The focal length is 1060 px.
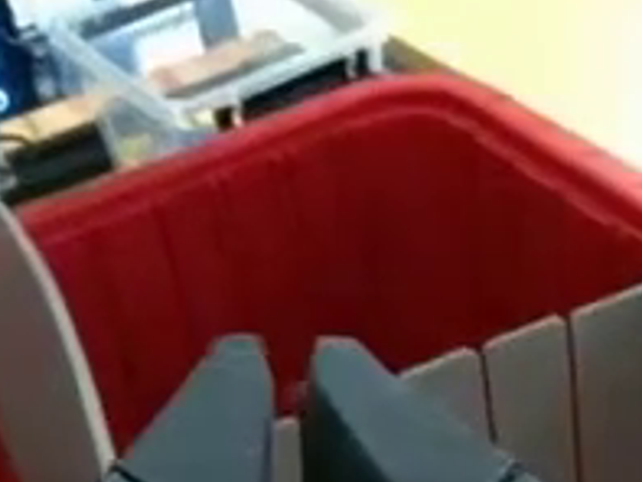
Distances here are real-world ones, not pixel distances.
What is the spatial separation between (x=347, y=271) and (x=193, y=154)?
9.3 cm

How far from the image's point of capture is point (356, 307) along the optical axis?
0.514 m

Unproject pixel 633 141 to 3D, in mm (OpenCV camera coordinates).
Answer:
(209, -68, 745)

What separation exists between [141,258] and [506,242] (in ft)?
0.517

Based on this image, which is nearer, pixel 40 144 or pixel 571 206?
pixel 571 206

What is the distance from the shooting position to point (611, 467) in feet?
1.301

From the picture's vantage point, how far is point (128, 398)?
1.590 feet

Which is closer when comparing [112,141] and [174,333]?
[174,333]

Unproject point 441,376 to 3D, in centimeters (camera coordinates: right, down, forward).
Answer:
(3.8, 4.4, 35.4)

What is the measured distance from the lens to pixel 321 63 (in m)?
0.685

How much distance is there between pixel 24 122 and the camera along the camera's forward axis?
3.346ft

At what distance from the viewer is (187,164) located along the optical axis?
1.530 ft

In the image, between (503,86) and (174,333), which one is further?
(503,86)

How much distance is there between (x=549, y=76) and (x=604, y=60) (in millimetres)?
49

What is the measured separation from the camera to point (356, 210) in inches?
19.54

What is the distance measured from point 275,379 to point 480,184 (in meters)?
0.387

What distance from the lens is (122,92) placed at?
742 mm

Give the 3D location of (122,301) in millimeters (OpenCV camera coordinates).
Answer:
(-89, 27, 468)

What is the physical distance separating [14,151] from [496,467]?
917 mm

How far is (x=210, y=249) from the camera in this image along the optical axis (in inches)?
18.78

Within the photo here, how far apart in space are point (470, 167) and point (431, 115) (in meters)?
0.030
